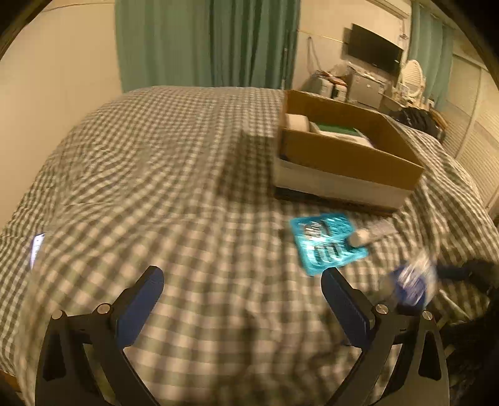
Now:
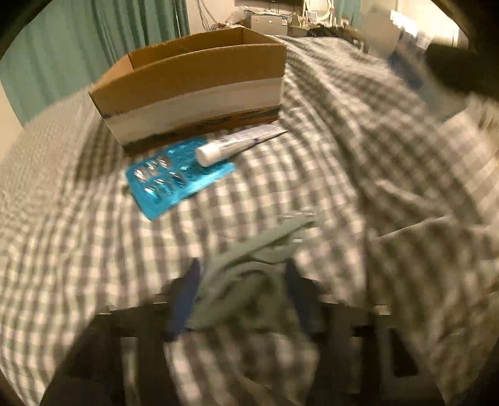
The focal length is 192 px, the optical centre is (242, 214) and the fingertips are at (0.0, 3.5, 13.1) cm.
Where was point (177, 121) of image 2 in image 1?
[336, 194]
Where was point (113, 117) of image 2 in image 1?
[289, 162]
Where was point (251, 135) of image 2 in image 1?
[382, 231]
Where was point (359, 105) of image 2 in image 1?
[444, 226]
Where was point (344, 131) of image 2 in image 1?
[431, 245]
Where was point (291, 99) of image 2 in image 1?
[404, 203]
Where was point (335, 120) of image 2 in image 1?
[426, 234]
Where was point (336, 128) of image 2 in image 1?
[426, 241]
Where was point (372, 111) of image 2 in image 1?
[451, 234]
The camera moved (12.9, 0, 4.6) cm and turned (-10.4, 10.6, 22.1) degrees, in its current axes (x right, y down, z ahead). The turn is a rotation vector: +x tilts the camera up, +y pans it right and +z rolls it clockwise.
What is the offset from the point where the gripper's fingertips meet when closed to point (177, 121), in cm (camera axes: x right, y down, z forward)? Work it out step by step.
Same point in image 1: (336, 194)
Lens distortion: too large to triangulate
Depth by eye ≈ 19.6 cm
Right of the camera ≈ -7.5 cm
Down from the camera ≈ -10.8 cm
From the fingertips = (right, down, depth) − fingertips = (-7.5, -10.8, 19.6) − (0.0, 3.5, 13.1) = (-7.5, -14.3, 6.5) cm
Is that point where the fingertips would close? no
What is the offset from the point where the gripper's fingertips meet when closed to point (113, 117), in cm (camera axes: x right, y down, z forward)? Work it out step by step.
Same point in image 1: (289, 162)
Lens distortion: too large to triangulate
Depth by eye ≈ 16.1 cm
Right of the camera ≈ -14.5 cm
Down from the camera ≈ -10.9 cm
From the fingertips = (right, down, depth) − fingertips = (-14.5, -10.9, 16.1) − (0.0, 3.5, 13.1) = (-14.5, -14.4, 3.0) cm
Is that point where the fingertips would close? no
